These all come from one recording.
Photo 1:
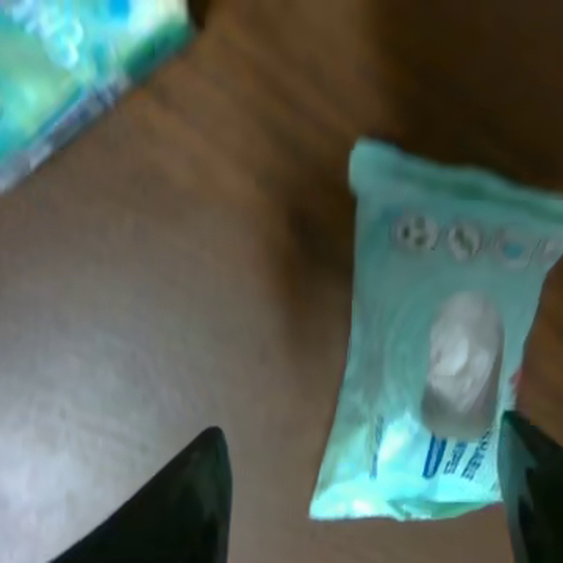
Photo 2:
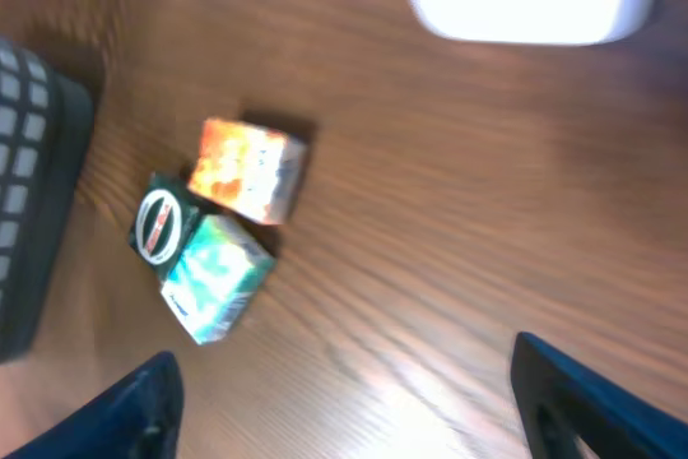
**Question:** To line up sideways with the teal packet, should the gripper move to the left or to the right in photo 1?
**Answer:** right

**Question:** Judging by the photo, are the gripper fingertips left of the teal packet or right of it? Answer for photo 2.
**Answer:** right

